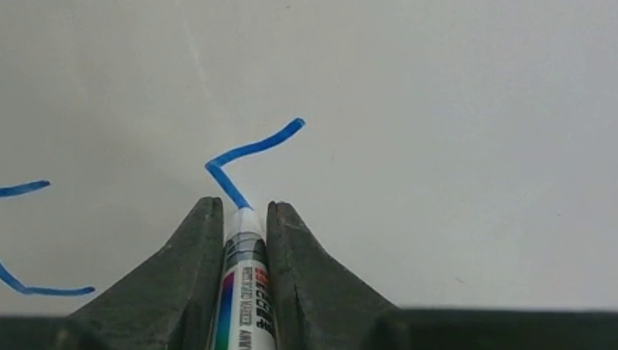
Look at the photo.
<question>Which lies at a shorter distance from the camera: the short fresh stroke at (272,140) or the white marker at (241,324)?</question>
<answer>the white marker</answer>
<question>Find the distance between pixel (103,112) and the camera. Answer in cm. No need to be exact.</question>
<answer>about 15cm</answer>
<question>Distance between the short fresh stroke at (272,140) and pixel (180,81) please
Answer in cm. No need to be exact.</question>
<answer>about 3cm</answer>
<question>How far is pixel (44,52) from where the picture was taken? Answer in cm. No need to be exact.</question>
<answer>about 14cm</answer>
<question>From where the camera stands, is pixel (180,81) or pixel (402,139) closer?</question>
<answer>pixel (180,81)</answer>
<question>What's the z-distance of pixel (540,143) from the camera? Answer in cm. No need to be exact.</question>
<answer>about 19cm</answer>
